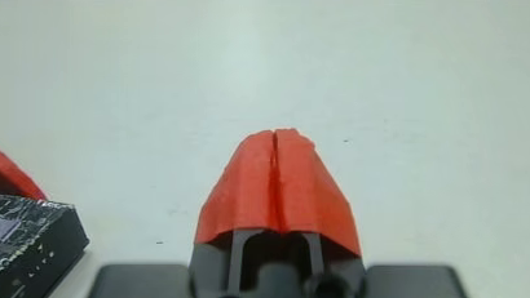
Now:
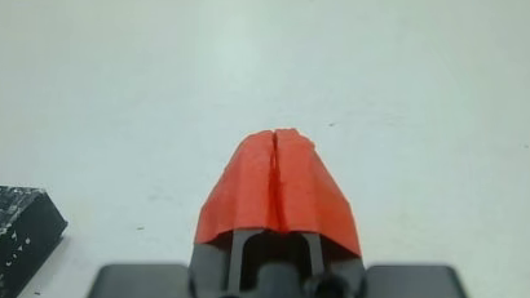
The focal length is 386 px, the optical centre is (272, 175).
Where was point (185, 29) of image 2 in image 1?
[198, 41]
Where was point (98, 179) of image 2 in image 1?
[116, 192]
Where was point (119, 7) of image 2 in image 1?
[133, 18]
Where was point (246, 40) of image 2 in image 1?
[258, 54]
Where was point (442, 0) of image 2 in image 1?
[452, 15]
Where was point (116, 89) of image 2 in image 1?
[132, 101]
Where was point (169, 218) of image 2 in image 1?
[186, 232]
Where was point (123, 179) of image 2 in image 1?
[140, 192]
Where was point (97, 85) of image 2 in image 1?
[113, 97]
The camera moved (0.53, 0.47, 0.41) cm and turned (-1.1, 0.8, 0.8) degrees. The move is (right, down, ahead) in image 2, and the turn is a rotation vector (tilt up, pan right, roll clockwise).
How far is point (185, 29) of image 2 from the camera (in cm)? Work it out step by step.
In image 1: (198, 41)
Lens distortion: small
Without the rotation = (198, 41) rotated by (1.1, -0.8, -0.8) degrees = (190, 33)
Shift in x = 190 − 185 = 5 px, too small to triangulate
Depth ≈ 47.3 cm
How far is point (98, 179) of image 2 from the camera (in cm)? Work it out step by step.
In image 1: (116, 192)
Lens distortion: small
Without the rotation = (116, 192) rotated by (1.1, -0.8, -0.8) degrees = (110, 187)
Shift in x = 110 − 98 = 12 px
Pixels from centre = 110 − 272 = -162 px
Depth = (focal length × move right − pixels from centre × move ahead) ÷ shift = (386 × 0.53 − (-162) × 0.41) ÷ 12 = (204.58 − (-66.42)) ÷ 12 = 271 ÷ 12 = 22.6 cm
